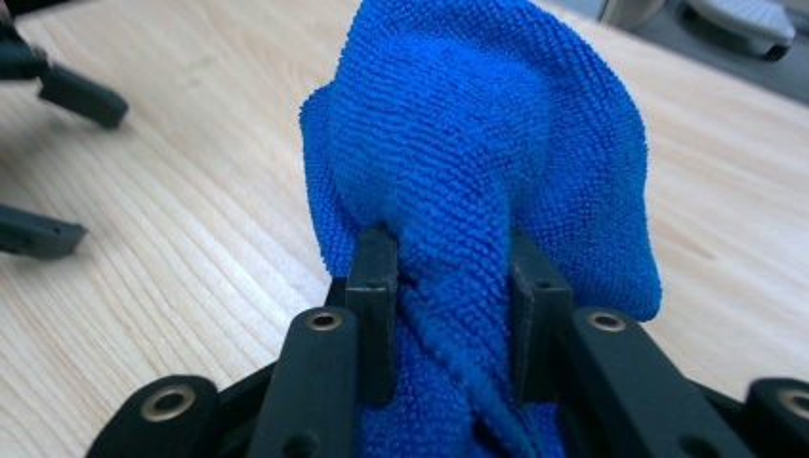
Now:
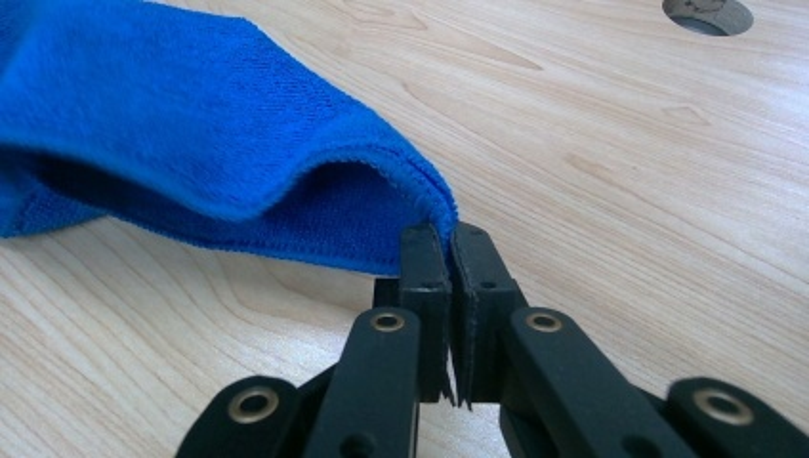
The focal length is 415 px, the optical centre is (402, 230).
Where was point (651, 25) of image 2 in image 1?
out of view
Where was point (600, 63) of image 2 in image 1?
[774, 262]
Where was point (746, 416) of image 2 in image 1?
on the gripper
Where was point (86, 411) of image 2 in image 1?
out of view
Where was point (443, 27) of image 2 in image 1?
hidden
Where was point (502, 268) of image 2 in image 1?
on the gripper
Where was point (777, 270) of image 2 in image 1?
out of view
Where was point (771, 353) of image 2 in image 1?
out of view
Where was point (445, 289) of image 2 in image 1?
on the gripper
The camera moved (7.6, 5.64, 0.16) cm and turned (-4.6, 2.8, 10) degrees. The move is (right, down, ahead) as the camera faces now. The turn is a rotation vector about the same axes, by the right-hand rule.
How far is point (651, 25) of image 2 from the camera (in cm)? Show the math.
Same point in image 1: out of view, so can't triangulate
Depth by eye ≈ 24.1 cm
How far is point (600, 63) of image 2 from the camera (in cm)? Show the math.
Same point in image 1: (774, 262)
Lens distortion: small
With the camera's turn undone = (774, 262) rotated by (4.6, -2.8, -10) degrees = (737, 167)
Disparity in x = 737 − 600 = 137 px
Pixels from centre = 737 − 402 = 335 px
Depth = (focal length × move right − pixels from centre × move ahead) ÷ disparity = (415 × 7.6 − 335 × 0.16) ÷ 137 = (3154 − 53.6) ÷ 137 = 3100.4 ÷ 137 = 22.6 cm
